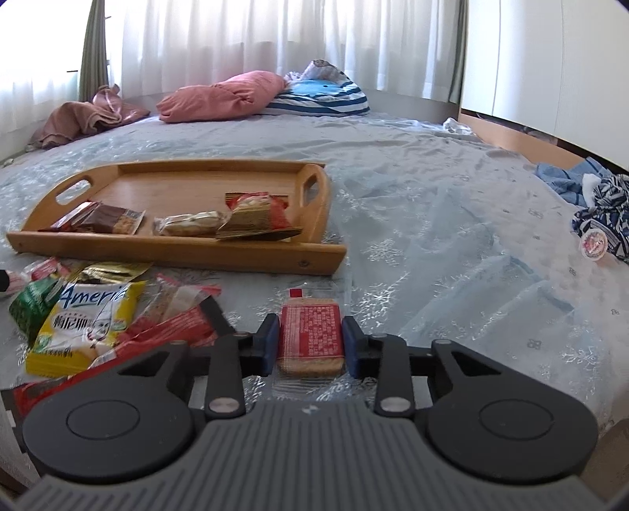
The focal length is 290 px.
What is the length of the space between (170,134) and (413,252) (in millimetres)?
840

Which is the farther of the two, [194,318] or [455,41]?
[455,41]

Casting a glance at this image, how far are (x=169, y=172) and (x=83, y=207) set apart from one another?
0.174 metres

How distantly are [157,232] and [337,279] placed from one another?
0.167 meters

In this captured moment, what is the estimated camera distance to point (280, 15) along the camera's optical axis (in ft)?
4.155

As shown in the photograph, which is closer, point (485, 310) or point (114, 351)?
point (114, 351)

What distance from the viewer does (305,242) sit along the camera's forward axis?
22.6cm

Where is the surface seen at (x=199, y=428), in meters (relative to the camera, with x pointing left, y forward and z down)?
(0.024, 0.050, 0.037)

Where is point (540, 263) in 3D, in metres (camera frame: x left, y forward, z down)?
(-0.255, 0.253, 0.014)

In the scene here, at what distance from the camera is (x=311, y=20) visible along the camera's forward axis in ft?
4.255

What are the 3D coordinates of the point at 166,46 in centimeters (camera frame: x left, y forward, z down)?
(88.4, 129.5, -124.2)

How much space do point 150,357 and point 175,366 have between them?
0.040 feet

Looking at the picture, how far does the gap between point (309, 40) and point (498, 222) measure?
158.9cm

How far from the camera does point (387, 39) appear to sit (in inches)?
52.57

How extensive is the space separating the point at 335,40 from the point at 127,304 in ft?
5.729

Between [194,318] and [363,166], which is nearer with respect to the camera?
[194,318]

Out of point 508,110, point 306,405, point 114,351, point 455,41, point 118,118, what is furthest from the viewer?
point 455,41

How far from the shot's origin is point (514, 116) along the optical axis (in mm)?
917

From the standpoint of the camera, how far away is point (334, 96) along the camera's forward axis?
1.217 m

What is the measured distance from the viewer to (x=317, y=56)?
1.427 meters

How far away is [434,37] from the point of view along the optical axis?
1.305 m

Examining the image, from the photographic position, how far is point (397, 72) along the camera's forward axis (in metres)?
1.449

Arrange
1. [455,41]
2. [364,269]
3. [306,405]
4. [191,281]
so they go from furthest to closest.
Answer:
[455,41] → [364,269] → [191,281] → [306,405]
